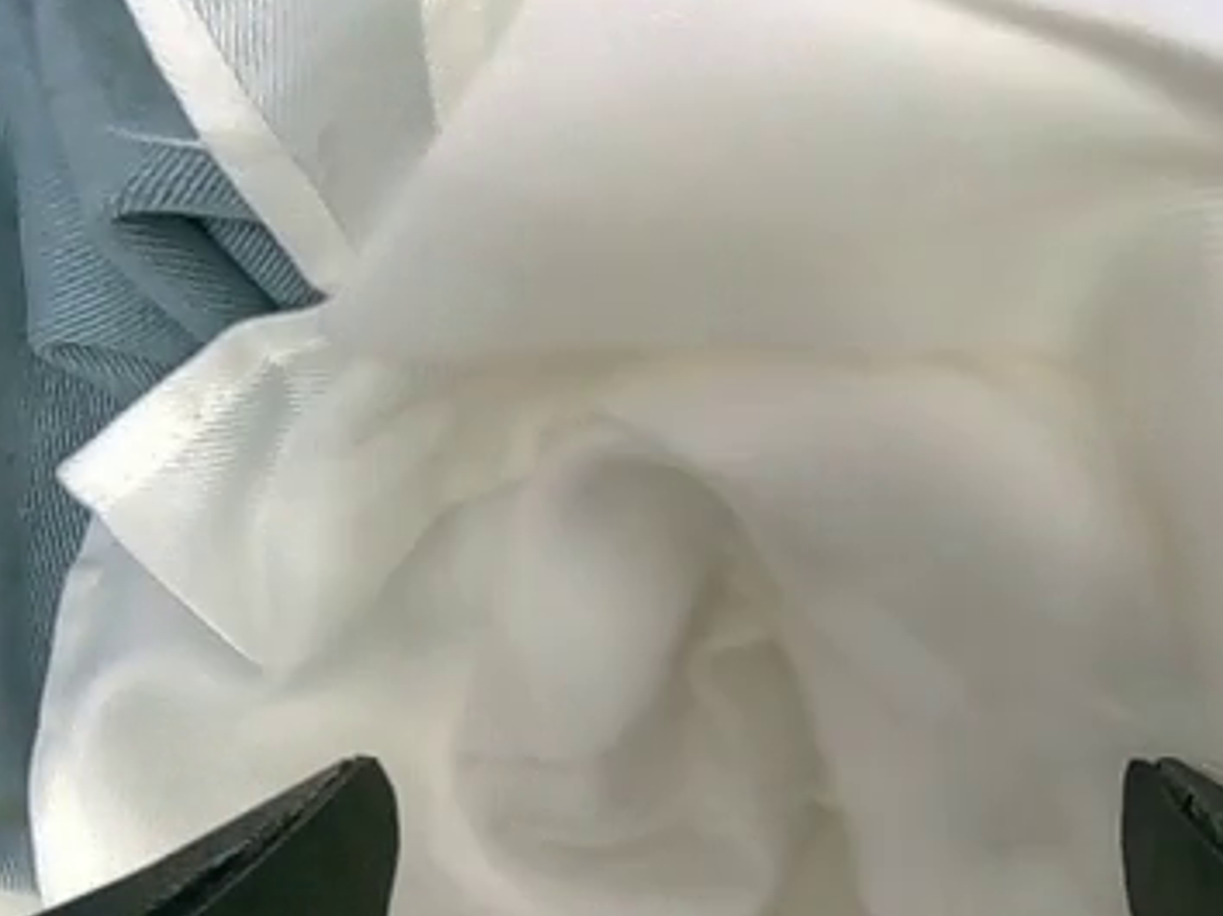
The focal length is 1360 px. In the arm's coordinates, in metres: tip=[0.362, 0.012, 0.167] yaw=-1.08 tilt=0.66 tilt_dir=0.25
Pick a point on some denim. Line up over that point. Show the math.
Denim: pixel (50, 171)
Where the gripper would land: (732, 708)
Gap right in the picture ≈ -0.080 m
Gap up in the picture ≈ 0.067 m
Picture right, in the arm's axes = (cos(yaw), sin(yaw)) = (cos(-1.08), sin(-1.08)) = (0.471, -0.882)
Picture up, in the arm's axes = (-sin(yaw), cos(yaw)) = (0.882, 0.471)
Move = gap right · picture right + gap up · picture up = -0.080 · (0.471, -0.882) + 0.067 · (0.882, 0.471) = (0.021, 0.102) m
Goal = tip + move = (0.362, 0.012) + (0.021, 0.102) = (0.383, 0.114) m
Length of the move = √(0.021² + 0.102²) = 0.104 m
Lined up to begin with (within 0.02 m)? 0.104 ≥ 0.02, so no
